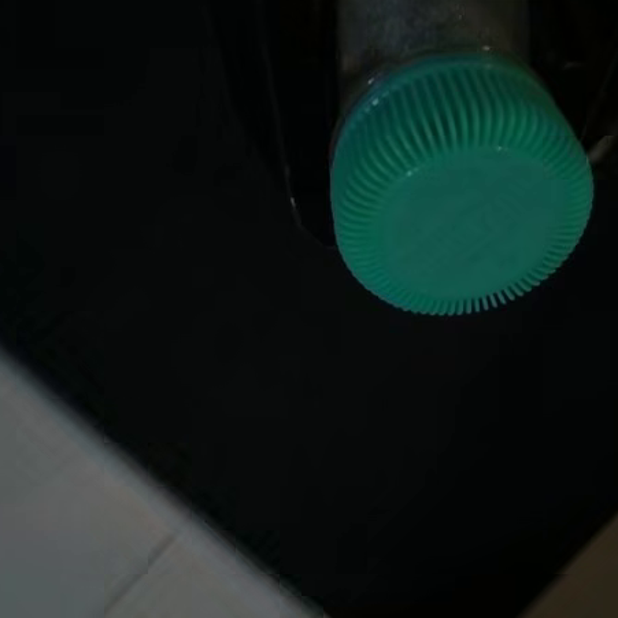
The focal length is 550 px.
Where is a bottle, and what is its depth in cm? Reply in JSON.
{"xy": [462, 181], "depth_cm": 6.5}
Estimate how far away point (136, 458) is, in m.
0.513
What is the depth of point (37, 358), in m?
0.490
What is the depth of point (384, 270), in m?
0.075
